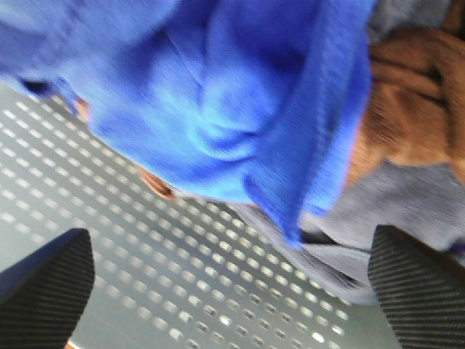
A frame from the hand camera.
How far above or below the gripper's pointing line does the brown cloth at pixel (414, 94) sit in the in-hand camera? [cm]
4.2 centimetres up
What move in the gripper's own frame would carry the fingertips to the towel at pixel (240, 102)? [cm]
0.6 centimetres to the right; 3.7 centimetres up; 6.8 centimetres forward
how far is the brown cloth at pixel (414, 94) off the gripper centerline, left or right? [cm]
8.3 centimetres to the right
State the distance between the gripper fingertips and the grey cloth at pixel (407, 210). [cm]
10.6 centimetres
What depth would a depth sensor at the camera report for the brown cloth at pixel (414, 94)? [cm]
16.2 centimetres
